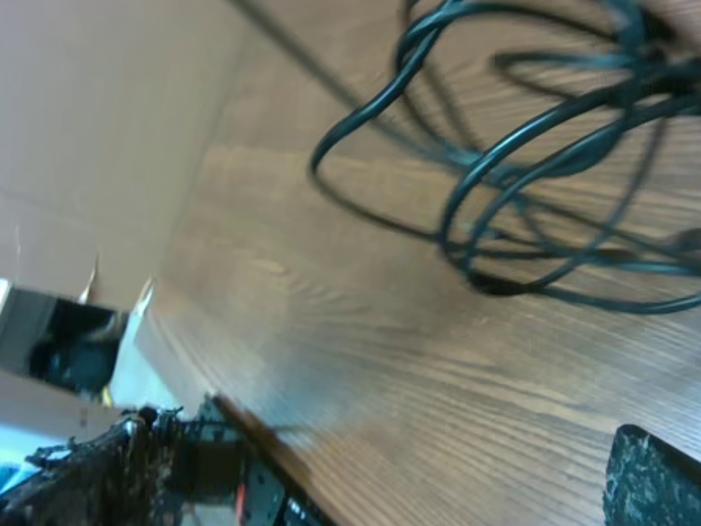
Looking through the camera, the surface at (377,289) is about 0.544 metres away.
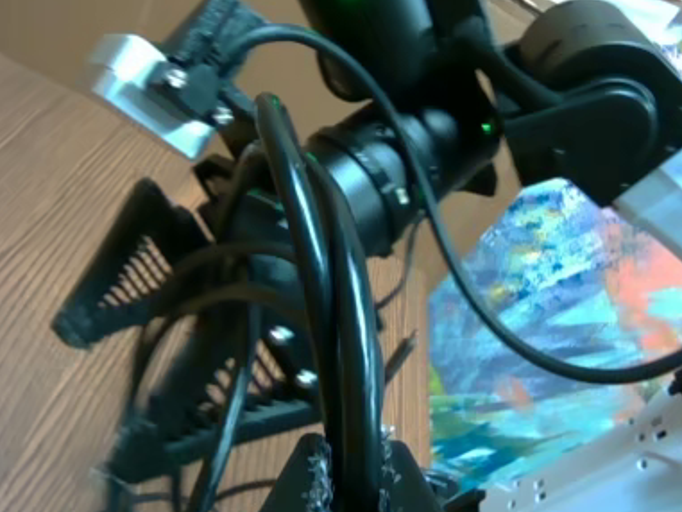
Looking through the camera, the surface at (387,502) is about 0.073 metres away.
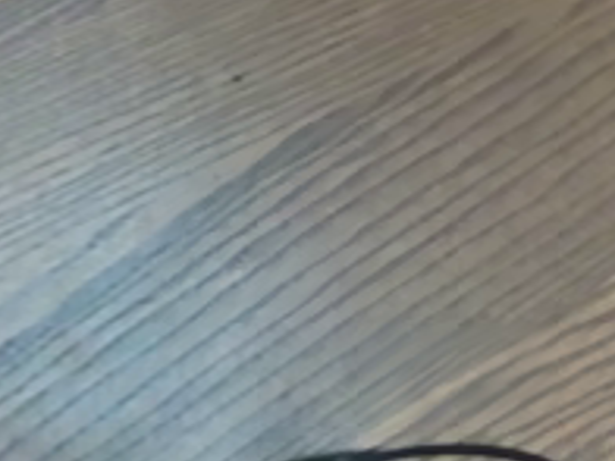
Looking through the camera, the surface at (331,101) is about 0.429 metres away.
